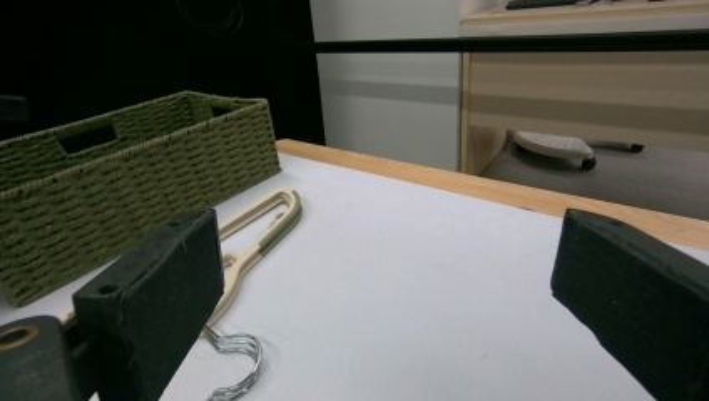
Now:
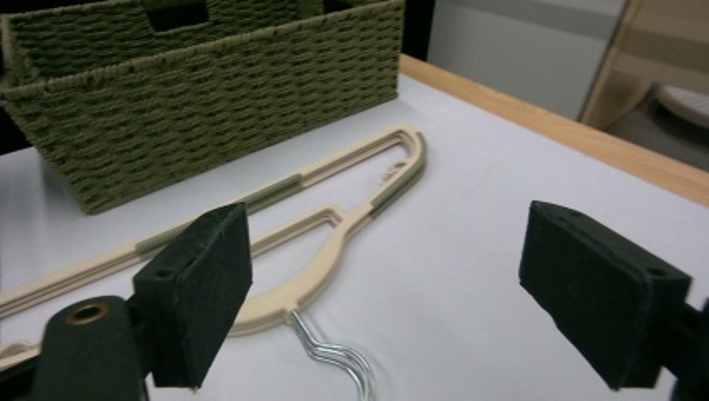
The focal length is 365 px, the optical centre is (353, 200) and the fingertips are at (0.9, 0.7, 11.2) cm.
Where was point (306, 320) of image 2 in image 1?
[214, 330]
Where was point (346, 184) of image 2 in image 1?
[241, 238]
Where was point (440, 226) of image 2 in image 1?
[312, 249]
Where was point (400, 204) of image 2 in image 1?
[283, 242]
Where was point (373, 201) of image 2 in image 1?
[260, 242]
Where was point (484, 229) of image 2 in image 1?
[344, 245]
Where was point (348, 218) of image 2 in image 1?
[242, 257]
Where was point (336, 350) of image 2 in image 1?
[239, 340]
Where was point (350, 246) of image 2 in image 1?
[246, 276]
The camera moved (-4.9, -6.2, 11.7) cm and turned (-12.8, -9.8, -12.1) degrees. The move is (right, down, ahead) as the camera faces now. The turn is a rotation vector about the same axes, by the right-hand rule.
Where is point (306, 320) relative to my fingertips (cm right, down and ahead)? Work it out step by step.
Match in image 1: (214, 330)
Lens distortion: small
With the camera's turn undone = (214, 330) rotated by (12.8, 9.8, 12.1) degrees = (272, 217)
Shift in y = 217 − 320 = -103 px
Pixels from centre = 217 − 200 = 17 px
Depth = (focal length × move down − pixels from centre × move ahead) ÷ shift = (365 × (-6.2) − 17 × 11.7) ÷ (-103) = (-2263 − 198.9) ÷ (-103) = -2461.9 ÷ (-103) = 23.9 cm
Right of the camera = (x − centre x) × depth ÷ focal length = (306 − 353) × 23.9 ÷ 365 = -3.1 cm
Down from the camera = (y − centre y) × depth ÷ focal length = (320 − 200) × 23.9 ÷ 365 = 7.9 cm
From the fingertips = (right, down, depth) − fingertips = (-3.1, 7.9, 23.9) − (0.9, 0.7, 11.2) = (-4.0, 7.2, 12.7) cm
Between the fingers? no
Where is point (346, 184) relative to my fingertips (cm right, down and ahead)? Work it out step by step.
Match in image 1: (241, 238)
Lens distortion: small
With the camera's turn undone = (241, 238) rotated by (12.8, 9.8, 12.1) degrees = (309, 139)
Shift in y = 139 − 184 = -45 px
Pixels from centre = 139 − 200 = -61 px
Depth = (focal length × move down − pixels from centre × move ahead) ÷ shift = (365 × (-6.2) − (-61) × 11.7) ÷ (-45) = (-2263 − (-713.7)) ÷ (-45) = -1549.3 ÷ (-45) = 34.4 cm
Right of the camera = (x − centre x) × depth ÷ focal length = (346 − 353) × 34.4 ÷ 365 = -0.7 cm
Down from the camera = (y − centre y) × depth ÷ focal length = (184 − 200) × 34.4 ÷ 365 = -1.5 cm
From the fingertips = (right, down, depth) − fingertips = (-0.7, -1.5, 34.4) − (0.9, 0.7, 11.2) = (-1.6, -2.2, 23.2) cm
Between the fingers? no
